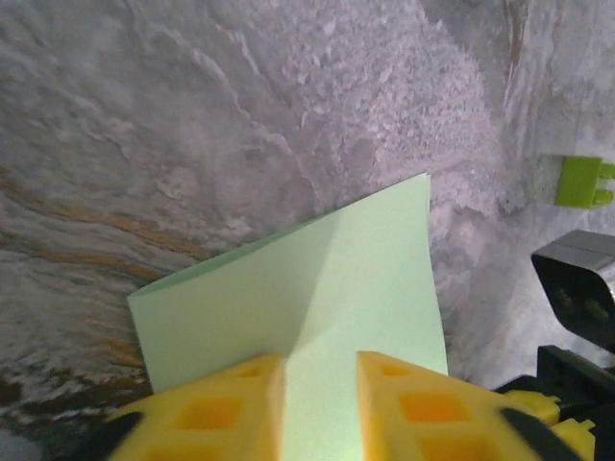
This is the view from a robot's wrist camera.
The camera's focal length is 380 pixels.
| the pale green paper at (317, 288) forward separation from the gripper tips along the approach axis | 1.4 cm |
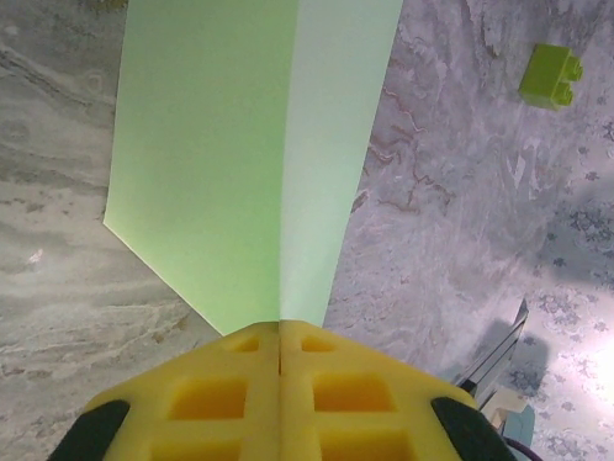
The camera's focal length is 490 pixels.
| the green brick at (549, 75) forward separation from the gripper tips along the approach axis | 21.5 cm |
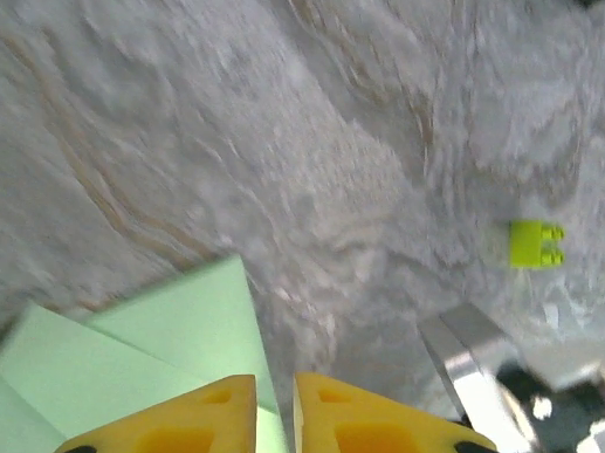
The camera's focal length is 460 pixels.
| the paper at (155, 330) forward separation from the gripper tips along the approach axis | 4.8 cm |
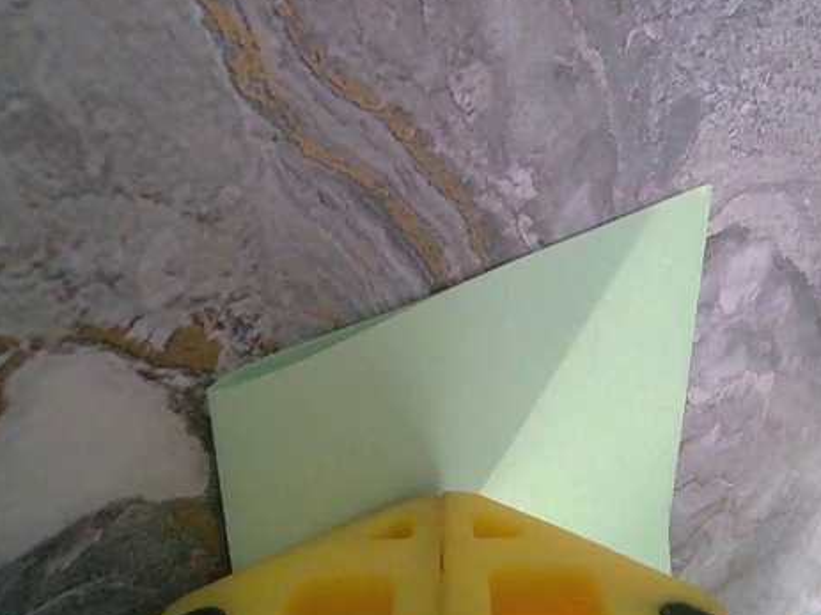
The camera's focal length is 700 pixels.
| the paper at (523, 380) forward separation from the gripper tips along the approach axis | 1.5 cm |
